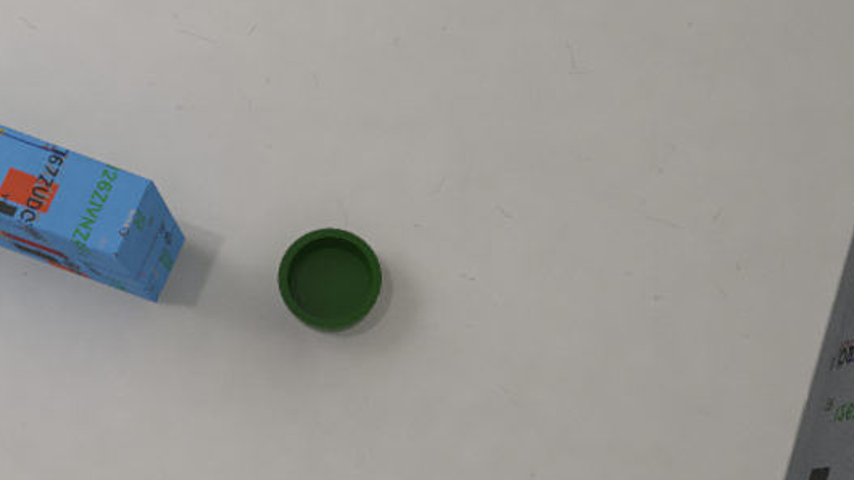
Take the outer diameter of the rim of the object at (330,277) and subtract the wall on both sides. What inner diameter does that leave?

3.7cm

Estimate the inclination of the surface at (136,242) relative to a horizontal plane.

90 degrees

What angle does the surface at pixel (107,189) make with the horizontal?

0 degrees

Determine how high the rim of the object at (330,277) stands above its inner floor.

1.4cm

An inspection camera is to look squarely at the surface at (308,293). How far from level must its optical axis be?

90 degrees

